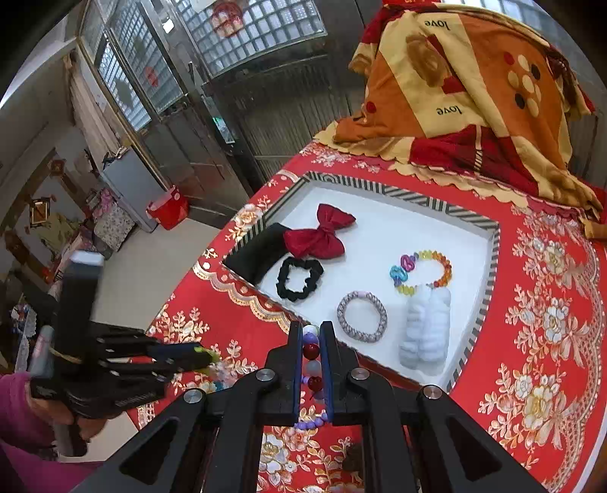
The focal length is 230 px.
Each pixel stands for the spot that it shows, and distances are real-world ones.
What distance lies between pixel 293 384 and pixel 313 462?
0.620 ft

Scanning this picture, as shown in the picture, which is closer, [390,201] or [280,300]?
[280,300]

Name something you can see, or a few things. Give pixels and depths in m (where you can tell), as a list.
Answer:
- red bow (319, 237): 0.315 m
- multicoloured bead bracelet (311, 351)
- striped tray (379, 188): 0.328 m
- blanket (474, 95)

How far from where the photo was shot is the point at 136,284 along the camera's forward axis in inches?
73.63

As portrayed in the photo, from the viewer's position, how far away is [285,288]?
292 millimetres

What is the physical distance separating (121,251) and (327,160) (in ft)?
10.384

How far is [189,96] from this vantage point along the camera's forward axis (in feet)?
2.585

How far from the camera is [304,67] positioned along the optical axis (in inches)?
22.35

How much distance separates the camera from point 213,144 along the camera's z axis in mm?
1050

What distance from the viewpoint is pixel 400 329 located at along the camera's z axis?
234 mm

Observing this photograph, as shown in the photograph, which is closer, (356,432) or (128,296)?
(356,432)

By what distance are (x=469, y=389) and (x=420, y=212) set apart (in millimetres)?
249

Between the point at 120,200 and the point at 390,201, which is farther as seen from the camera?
the point at 120,200

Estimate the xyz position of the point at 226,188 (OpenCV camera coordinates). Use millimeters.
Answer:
(-528, -538, 1432)

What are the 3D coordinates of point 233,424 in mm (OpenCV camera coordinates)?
(-20, 43, 52)

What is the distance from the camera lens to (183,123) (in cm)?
110.0

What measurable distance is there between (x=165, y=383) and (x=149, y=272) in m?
2.234

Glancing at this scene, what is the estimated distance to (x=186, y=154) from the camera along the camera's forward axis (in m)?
1.420
